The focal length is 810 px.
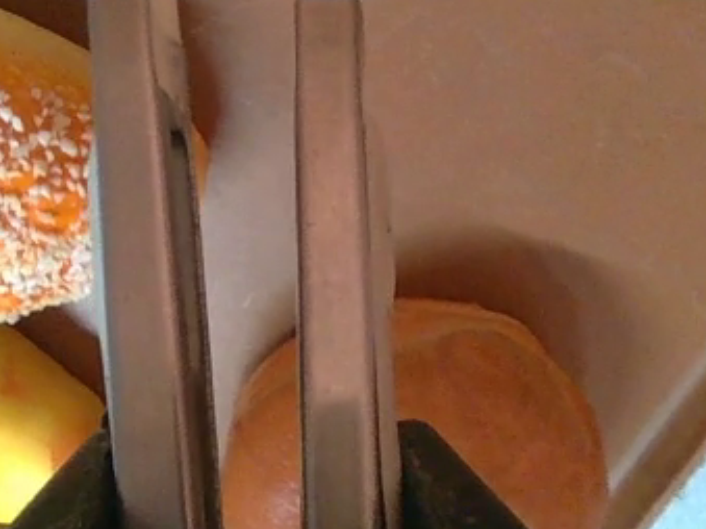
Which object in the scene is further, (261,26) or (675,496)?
(675,496)

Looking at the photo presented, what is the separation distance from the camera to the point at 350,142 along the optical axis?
0.082 meters

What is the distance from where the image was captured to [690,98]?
188mm

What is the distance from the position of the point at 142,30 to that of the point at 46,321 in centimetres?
13.7

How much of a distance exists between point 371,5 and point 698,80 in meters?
0.074

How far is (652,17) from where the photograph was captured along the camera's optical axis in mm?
178

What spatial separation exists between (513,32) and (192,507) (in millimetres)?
131

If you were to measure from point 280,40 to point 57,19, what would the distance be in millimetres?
48

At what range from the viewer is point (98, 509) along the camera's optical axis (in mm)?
78

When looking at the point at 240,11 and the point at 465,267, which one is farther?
the point at 465,267

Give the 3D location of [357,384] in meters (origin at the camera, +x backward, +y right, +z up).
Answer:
(-0.082, 0.000, -0.012)

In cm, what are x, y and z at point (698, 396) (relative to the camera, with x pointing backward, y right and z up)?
(-22.6, 8.8, -3.3)

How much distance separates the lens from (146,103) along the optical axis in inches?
3.10

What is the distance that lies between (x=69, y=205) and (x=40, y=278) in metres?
0.020

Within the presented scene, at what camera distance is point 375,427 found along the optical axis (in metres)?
0.083

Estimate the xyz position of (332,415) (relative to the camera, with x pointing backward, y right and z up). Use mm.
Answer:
(-83, -2, -15)

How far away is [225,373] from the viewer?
0.690 feet

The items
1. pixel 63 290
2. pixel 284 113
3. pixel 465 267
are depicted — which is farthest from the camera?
pixel 465 267

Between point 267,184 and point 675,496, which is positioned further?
point 675,496

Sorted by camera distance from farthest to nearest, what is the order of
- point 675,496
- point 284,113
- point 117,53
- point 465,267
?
1. point 675,496
2. point 465,267
3. point 284,113
4. point 117,53

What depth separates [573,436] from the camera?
18.8 centimetres

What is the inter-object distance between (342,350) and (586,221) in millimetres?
131

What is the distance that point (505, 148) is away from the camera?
7.44 inches
